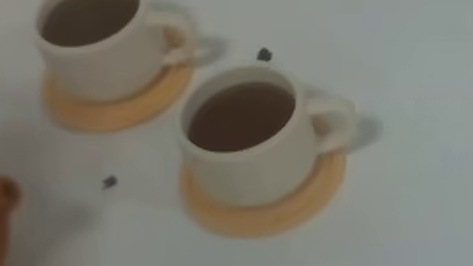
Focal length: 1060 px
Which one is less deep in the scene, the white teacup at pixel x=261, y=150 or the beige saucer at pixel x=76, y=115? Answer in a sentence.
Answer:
When the white teacup at pixel x=261, y=150 and the beige saucer at pixel x=76, y=115 are compared by distance to the camera, the closer is the white teacup.
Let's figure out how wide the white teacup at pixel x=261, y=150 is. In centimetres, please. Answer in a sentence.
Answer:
To grasp the white teacup at pixel x=261, y=150, the gripper must open about 5.7 centimeters.
